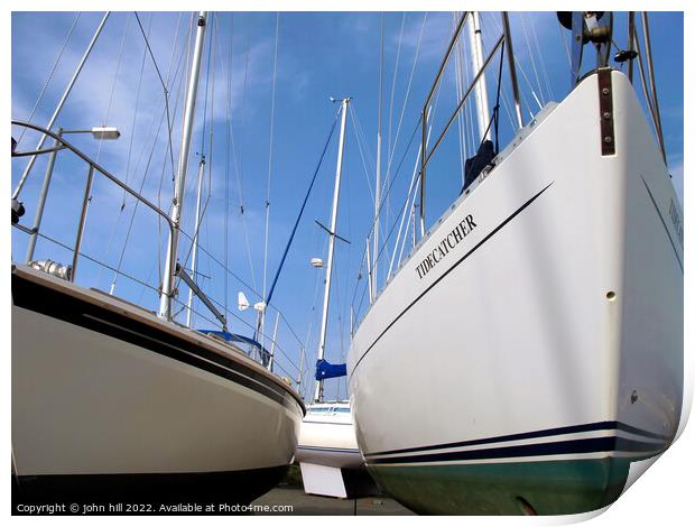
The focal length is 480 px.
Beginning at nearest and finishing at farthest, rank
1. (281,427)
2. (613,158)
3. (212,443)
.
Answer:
1. (613,158)
2. (212,443)
3. (281,427)

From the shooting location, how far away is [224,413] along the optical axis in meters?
2.96

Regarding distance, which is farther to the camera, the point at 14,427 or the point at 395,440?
the point at 395,440

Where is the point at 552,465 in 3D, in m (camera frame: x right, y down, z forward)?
(0.82, 0.81, 1.92)

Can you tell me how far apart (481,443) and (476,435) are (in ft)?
0.13

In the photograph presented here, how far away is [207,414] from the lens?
9.23 ft

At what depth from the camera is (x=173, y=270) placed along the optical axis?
3.88m

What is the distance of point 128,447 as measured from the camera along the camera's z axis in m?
2.44

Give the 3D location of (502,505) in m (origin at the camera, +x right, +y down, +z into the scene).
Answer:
(0.73, 1.14, 2.26)

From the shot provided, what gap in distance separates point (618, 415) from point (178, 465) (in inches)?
87.9

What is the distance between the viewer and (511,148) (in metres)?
2.24

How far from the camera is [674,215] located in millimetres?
2381

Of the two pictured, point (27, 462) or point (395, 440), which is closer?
point (27, 462)

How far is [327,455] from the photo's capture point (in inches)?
324

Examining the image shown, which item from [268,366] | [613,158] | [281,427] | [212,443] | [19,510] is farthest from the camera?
[268,366]

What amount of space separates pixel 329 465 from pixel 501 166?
7347 millimetres

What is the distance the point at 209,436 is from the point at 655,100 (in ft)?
11.0

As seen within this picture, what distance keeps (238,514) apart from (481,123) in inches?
179

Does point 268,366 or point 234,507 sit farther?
point 268,366

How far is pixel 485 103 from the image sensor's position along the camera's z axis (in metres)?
5.23

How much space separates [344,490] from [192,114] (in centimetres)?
617

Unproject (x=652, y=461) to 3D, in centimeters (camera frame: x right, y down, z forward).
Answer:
(143, 93, 226)

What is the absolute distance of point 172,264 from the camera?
12.7ft
